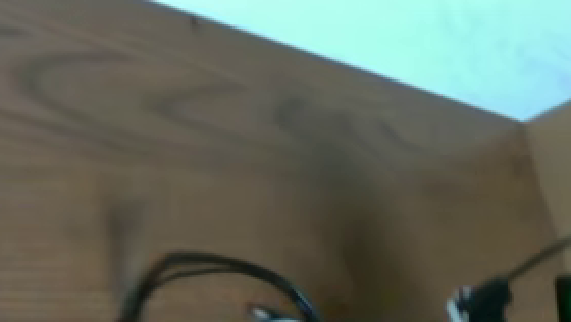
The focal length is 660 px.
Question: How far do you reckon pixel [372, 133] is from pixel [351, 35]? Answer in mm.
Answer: About 118 mm

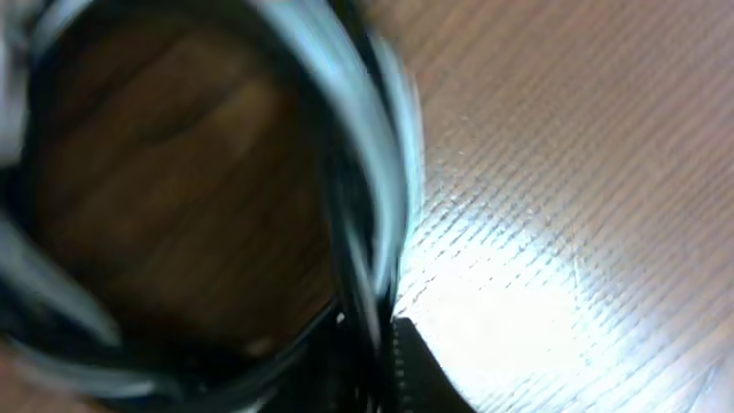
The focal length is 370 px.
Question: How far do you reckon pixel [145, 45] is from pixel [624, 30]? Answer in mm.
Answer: About 134 mm

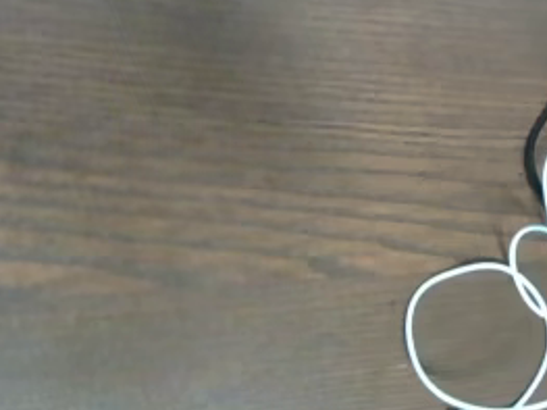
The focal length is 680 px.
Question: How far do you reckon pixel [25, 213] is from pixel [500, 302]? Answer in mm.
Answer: About 267 mm

